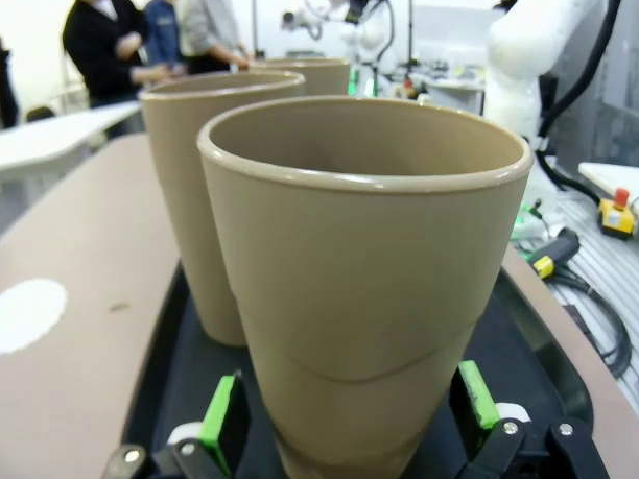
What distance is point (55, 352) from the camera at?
I'd say 22.3cm.

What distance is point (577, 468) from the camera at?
I'd say 6.4cm.

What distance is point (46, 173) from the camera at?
I'd say 78.7cm.

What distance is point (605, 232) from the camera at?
I'd say 67.1cm.

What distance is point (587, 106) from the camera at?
I'd say 269.3cm.

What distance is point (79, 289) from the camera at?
I'd say 28.8cm.

